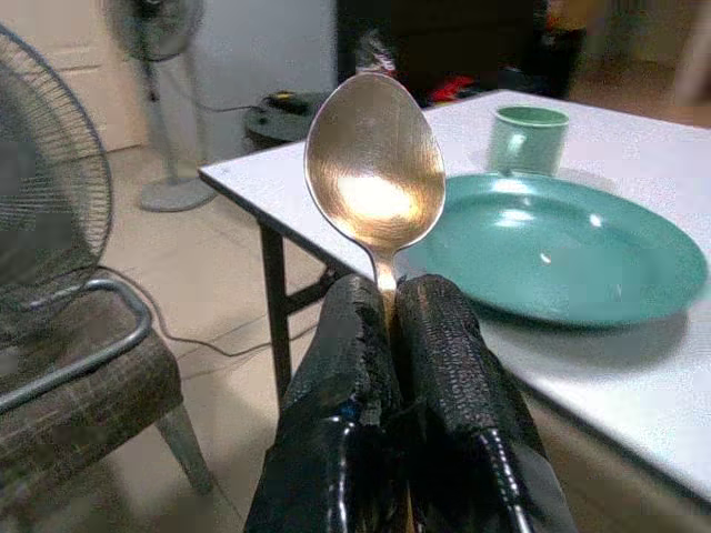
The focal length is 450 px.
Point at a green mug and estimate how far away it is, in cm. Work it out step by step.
Position in the image: (527, 137)
Opposite edges: (490, 136), (562, 146)
Apparent size = √((562 − 490)² + (146 − 136)²) = 73 px
True size ≈ 7.4 cm
Depth = focal length × true size / apparent size = 450 × 7.4 / 73 = 45.6 cm
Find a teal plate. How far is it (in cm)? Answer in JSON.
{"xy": [567, 251], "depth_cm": 37.3}
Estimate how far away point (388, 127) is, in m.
0.135
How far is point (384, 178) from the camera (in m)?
0.133
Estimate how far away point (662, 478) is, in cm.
21.8
